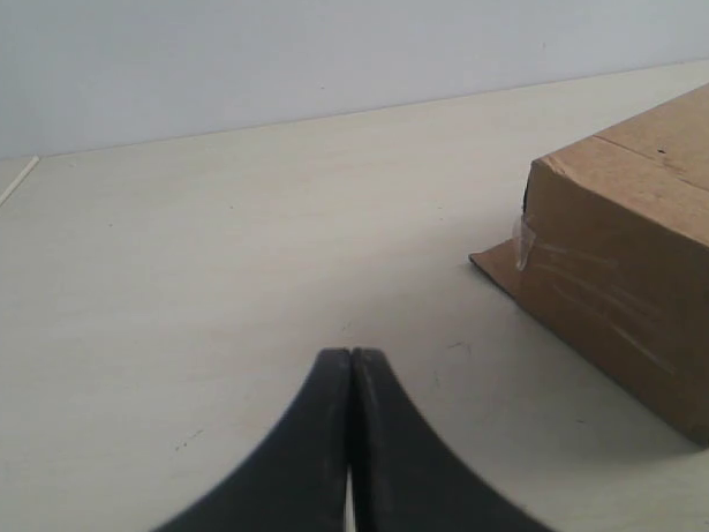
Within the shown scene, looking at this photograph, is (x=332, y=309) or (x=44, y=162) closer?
(x=332, y=309)

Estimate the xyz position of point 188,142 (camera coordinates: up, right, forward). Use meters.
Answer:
(0.139, -0.187, 0.633)

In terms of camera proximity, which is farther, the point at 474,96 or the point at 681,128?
the point at 474,96

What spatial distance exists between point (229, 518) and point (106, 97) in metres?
0.633

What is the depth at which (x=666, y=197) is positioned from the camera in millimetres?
262

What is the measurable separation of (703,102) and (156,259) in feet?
1.298

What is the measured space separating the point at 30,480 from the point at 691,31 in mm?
722

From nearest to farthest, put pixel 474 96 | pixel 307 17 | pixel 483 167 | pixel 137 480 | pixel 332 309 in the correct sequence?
pixel 137 480, pixel 332 309, pixel 483 167, pixel 307 17, pixel 474 96

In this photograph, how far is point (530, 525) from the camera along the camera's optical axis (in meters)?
0.063

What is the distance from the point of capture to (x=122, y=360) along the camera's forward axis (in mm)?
371

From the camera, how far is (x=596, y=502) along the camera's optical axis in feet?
0.858

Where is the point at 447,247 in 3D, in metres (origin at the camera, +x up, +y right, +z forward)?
(0.014, 0.069, 0.421)

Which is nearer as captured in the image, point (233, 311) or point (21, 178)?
point (233, 311)

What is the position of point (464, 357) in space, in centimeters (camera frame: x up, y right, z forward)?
(-5.3, 6.4, 33.6)

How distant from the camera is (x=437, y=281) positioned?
0.392m

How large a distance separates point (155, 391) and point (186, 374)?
0.065 feet

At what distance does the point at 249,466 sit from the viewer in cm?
7.5

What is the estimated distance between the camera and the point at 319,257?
431mm

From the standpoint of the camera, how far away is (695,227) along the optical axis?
24.2 centimetres

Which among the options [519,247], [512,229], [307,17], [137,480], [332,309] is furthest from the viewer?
[307,17]

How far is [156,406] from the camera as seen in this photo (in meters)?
0.338

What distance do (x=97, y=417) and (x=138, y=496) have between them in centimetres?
6.6

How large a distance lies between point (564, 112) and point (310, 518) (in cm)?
58.3
